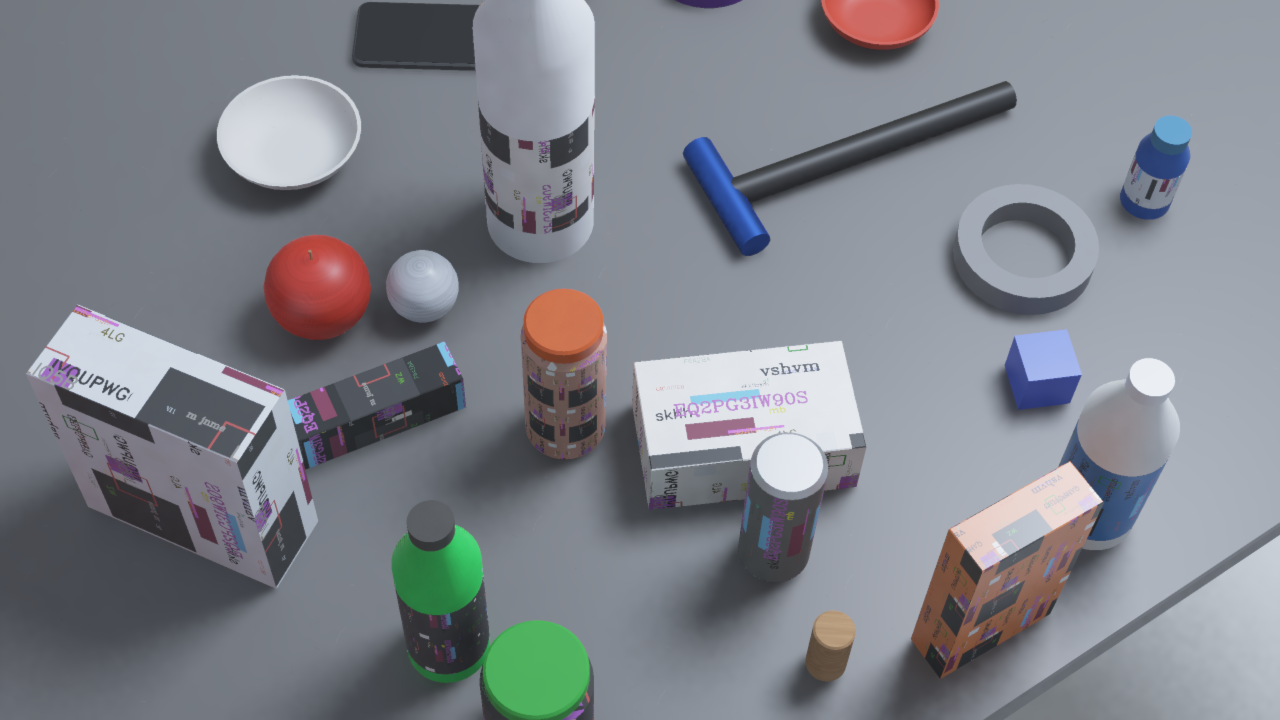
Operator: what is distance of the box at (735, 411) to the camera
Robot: Roughly 1.39 metres.
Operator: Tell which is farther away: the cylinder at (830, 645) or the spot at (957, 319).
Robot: The spot at (957, 319).
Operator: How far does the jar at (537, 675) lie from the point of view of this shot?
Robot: Roughly 1.22 metres.
